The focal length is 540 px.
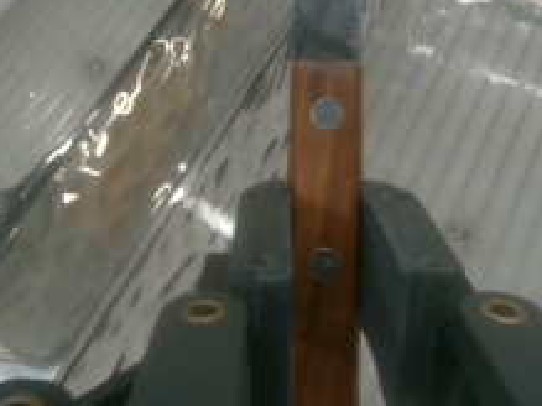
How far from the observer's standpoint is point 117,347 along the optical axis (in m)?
0.15

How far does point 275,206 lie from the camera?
0.09 metres

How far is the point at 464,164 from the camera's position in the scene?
22.6 centimetres

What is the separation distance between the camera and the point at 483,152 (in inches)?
8.95

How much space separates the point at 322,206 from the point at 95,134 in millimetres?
110

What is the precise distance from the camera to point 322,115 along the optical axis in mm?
84

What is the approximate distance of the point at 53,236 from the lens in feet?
0.58

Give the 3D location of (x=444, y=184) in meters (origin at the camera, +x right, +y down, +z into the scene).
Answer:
(0.072, -0.008, 0.224)

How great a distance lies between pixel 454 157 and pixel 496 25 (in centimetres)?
7.4

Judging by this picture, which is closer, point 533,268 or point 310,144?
point 310,144

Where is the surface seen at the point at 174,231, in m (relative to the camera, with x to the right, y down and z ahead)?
(-0.028, 0.008, 0.157)

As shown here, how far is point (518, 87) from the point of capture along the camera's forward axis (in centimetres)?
23.7

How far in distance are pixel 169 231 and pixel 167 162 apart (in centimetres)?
7.1

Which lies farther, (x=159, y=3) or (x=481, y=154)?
(x=159, y=3)

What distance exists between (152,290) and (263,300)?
0.10m

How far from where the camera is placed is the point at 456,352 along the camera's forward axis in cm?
6.7

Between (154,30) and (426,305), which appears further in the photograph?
(154,30)

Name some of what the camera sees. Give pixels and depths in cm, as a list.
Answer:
- wooden handle (322, 177): 8.4 cm
